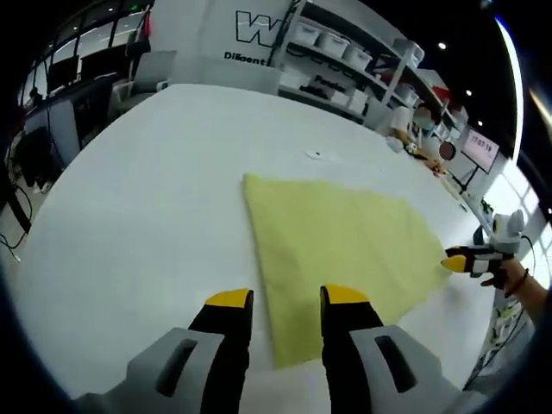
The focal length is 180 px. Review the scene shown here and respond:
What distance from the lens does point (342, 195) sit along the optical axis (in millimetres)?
280

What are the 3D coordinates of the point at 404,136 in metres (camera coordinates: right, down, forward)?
(0.956, -0.538, 1.097)

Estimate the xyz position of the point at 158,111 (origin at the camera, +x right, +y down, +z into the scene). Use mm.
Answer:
(-304, -238, 338)

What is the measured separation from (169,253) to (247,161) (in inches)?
7.18

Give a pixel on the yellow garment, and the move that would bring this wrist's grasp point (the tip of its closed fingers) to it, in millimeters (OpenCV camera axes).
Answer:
[345, 246], offset (80, -3, 81)

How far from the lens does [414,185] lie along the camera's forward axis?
51.7 centimetres

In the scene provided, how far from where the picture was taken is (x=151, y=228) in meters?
0.146

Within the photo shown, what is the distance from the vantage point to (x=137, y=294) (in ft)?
0.329

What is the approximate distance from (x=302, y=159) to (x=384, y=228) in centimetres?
19.1

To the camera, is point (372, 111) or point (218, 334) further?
point (372, 111)

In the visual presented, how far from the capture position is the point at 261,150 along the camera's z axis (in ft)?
1.031

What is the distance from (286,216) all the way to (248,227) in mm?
46

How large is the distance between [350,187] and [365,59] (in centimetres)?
227.9

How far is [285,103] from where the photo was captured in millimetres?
708

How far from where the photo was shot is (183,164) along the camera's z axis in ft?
0.742

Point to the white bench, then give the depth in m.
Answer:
(147, 198), 0.167 m

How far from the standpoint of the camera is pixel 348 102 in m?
1.984

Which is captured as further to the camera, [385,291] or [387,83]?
[387,83]

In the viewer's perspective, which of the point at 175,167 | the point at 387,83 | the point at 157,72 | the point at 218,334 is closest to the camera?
the point at 218,334
